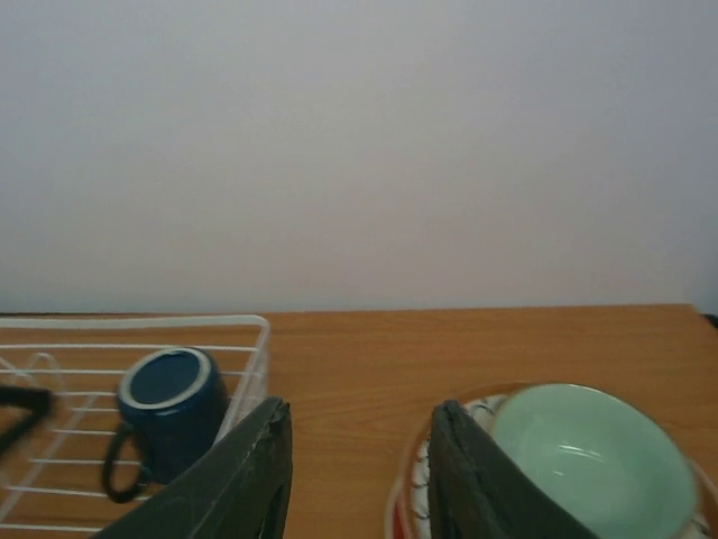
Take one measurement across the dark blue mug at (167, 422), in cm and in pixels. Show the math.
True size: about 11.1 cm
Endpoints: (156, 481), (182, 348)
Size in the image = sqrt((182 - 156)^2 + (481 - 348)^2) = 136 px
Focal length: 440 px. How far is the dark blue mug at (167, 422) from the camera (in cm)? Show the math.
Depth = focal length * true size / size in the image = 440 * 11.1 / 136 = 35.9 cm
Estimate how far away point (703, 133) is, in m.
0.46
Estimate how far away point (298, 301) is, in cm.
62.4
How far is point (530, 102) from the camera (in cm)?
46.1
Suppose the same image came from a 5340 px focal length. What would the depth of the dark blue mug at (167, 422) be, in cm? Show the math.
Depth = focal length * true size / size in the image = 5340 * 11.1 / 136 = 435.8 cm
